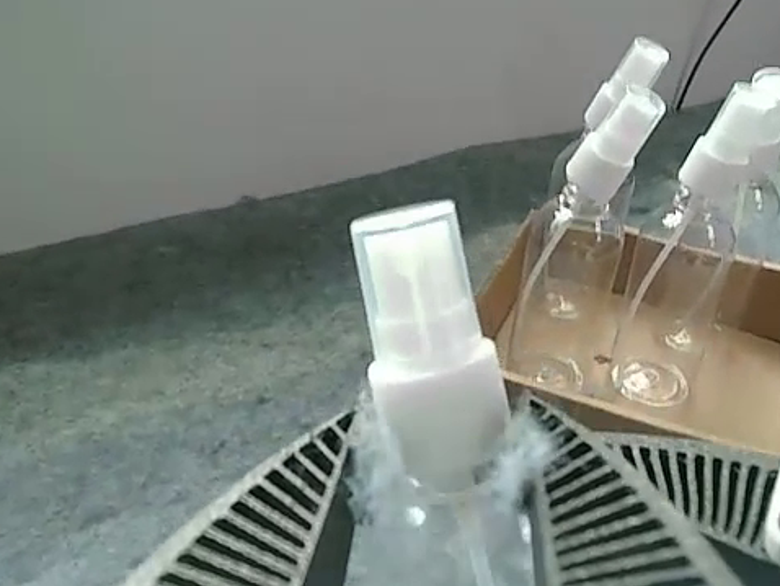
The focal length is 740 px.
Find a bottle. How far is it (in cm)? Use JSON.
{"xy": [573, 244], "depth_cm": 31.1}
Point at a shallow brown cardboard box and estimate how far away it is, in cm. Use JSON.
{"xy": [759, 389], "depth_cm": 37.0}
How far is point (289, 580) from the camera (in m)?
0.09
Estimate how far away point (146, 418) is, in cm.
33.3
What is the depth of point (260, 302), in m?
0.41
